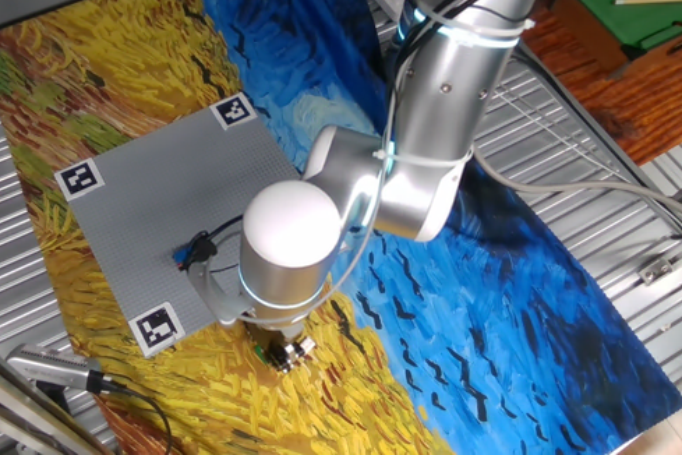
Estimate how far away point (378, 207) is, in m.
0.69
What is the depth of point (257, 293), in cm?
69.2
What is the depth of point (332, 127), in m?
0.71
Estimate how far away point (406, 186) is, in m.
0.67
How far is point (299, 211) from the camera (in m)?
0.58
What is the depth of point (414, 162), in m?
0.66
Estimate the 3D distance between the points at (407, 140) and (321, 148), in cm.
9.0
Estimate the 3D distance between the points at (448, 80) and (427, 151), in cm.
7.8
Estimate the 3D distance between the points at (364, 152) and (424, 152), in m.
0.07
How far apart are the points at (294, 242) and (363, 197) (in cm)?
11.9
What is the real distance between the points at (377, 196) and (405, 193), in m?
0.03
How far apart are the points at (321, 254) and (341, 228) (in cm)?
3.0
